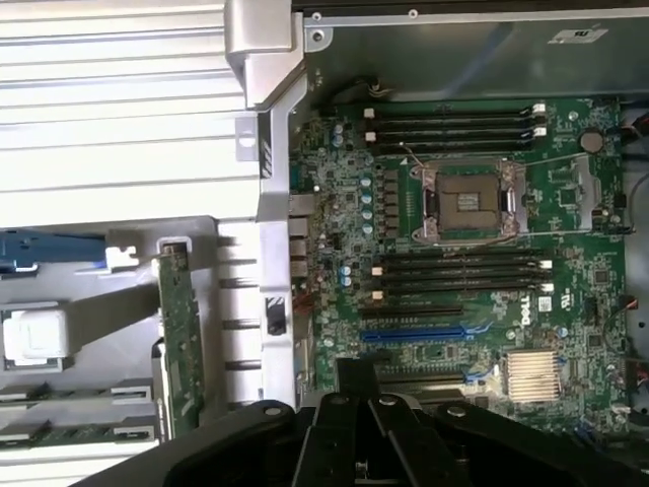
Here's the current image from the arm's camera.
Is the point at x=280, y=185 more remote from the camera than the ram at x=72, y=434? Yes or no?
no
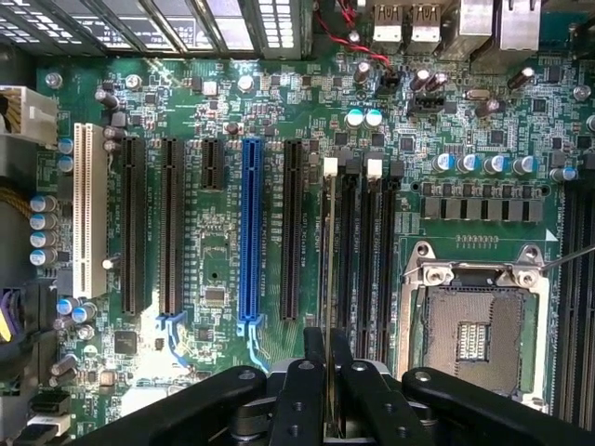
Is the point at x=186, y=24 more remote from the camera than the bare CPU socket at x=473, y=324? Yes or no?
no
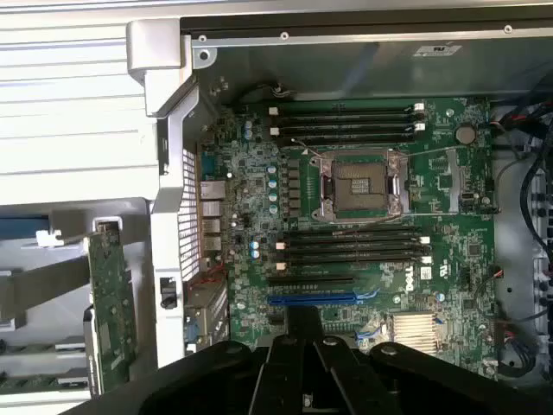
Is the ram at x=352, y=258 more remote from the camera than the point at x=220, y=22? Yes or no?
yes
